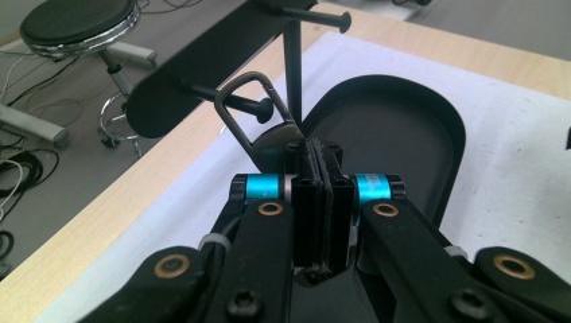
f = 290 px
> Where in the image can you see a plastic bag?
No plastic bag in this image.
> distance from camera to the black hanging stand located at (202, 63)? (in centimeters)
~11.4 cm.
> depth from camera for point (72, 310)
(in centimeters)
~23.9 cm.
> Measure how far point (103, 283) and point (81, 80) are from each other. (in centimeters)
~155.4 cm.
